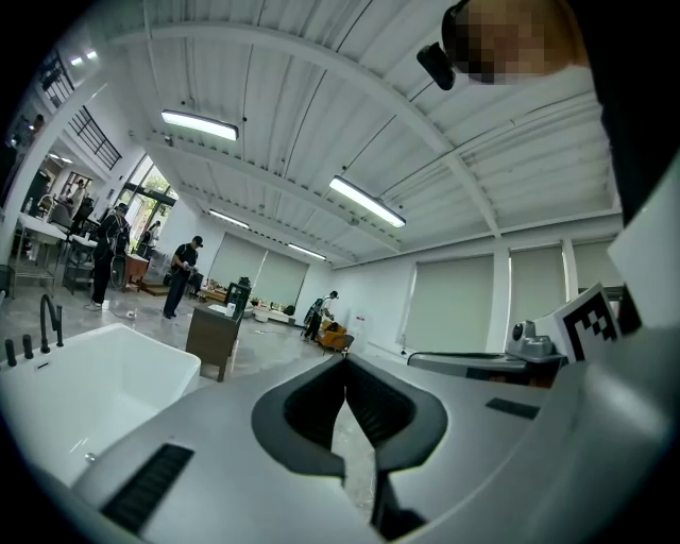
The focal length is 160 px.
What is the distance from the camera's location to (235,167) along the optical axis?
1.94m

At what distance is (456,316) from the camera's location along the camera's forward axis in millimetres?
2226

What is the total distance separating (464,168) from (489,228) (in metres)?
1.11

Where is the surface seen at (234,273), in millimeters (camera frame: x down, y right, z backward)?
(-13, -3234, -4205)

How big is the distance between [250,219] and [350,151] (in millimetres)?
3162

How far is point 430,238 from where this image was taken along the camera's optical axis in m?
2.75

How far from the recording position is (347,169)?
6.161 ft

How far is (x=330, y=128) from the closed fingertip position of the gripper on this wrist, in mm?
2040

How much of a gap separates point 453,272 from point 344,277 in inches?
126.82

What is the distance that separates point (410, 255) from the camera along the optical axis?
131.70 inches

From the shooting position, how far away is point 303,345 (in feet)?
12.19

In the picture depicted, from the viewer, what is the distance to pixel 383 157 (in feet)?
5.15

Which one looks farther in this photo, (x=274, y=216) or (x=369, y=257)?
(x=369, y=257)

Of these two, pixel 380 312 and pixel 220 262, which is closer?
pixel 380 312

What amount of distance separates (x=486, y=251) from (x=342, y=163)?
245.6cm

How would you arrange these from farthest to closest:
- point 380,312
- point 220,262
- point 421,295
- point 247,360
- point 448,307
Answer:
point 220,262 → point 380,312 → point 421,295 → point 448,307 → point 247,360

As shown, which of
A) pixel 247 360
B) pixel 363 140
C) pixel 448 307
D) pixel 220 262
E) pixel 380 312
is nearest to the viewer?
pixel 363 140

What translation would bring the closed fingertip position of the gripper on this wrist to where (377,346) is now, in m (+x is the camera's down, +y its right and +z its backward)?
(1.202, 0.574, -2.477)

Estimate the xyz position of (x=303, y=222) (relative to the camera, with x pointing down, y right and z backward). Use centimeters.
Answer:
(-122.6, -96.1, -365.0)

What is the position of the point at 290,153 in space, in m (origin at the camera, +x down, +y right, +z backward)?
(-1.613, -0.710, -1.789)

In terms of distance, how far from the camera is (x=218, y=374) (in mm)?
1397

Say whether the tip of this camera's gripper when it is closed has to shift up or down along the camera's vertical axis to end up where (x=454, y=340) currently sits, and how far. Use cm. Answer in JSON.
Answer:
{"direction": "down", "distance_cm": 98.7}

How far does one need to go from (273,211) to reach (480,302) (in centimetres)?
441.9

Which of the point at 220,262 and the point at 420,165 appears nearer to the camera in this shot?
the point at 420,165

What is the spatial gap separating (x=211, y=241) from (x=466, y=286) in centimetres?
618.0

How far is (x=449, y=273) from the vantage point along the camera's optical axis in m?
2.56

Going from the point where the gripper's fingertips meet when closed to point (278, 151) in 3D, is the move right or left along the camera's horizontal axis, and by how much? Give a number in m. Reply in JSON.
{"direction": "left", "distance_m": 0.884}
